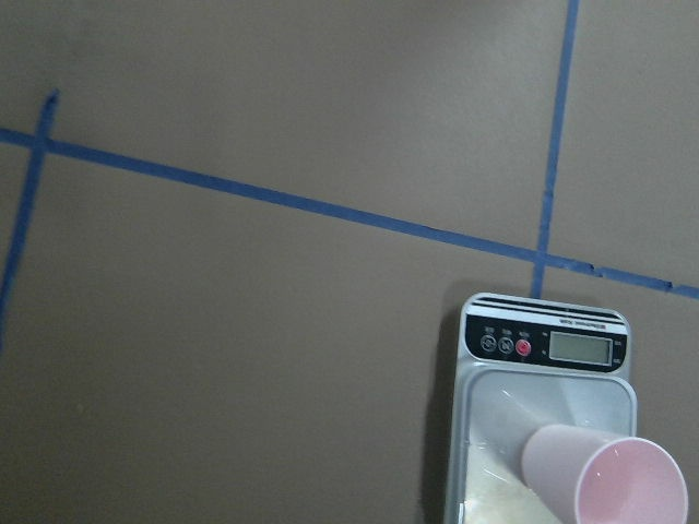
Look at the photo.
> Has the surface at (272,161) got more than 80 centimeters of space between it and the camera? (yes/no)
No
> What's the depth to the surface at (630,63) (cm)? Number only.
46
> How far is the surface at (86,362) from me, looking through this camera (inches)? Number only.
15
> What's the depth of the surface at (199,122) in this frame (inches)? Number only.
16
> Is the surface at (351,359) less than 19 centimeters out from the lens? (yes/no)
No
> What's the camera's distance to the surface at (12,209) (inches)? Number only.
15
